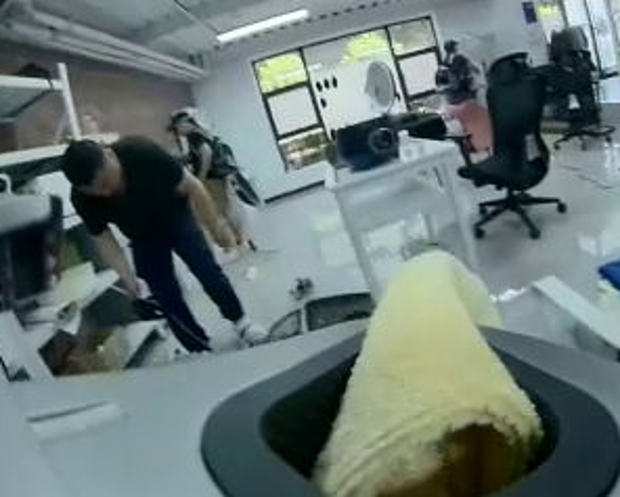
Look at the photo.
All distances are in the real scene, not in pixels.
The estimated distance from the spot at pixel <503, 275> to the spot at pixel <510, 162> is 2 ft.
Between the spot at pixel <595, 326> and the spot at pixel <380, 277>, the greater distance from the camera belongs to the spot at pixel <380, 277>.
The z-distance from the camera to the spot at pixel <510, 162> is 5 ft.
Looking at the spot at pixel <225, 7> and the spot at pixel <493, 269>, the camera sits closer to the spot at pixel <493, 269>.
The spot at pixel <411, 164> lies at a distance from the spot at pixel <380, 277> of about 3 ft.
